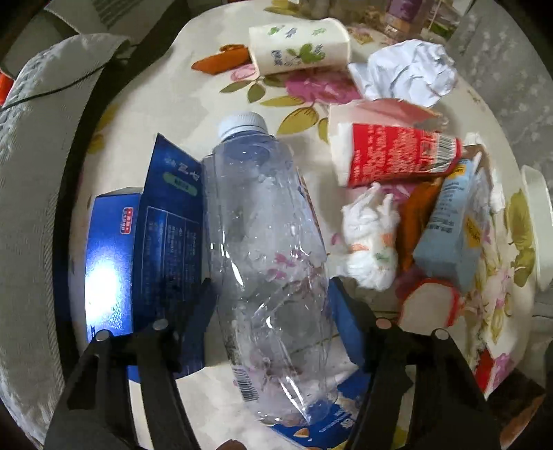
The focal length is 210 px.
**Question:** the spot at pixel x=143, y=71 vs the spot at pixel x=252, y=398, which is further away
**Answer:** The spot at pixel x=143, y=71.

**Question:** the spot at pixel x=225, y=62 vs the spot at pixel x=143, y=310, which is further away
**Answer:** The spot at pixel x=225, y=62.

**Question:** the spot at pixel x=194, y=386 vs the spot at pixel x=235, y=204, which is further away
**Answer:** The spot at pixel x=194, y=386.

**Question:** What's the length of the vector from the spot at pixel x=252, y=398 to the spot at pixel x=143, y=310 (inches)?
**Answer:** 3.0 in.

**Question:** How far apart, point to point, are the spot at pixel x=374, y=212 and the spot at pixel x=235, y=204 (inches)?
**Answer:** 3.0 in.

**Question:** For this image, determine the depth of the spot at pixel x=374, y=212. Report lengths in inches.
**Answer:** 4.3 in.

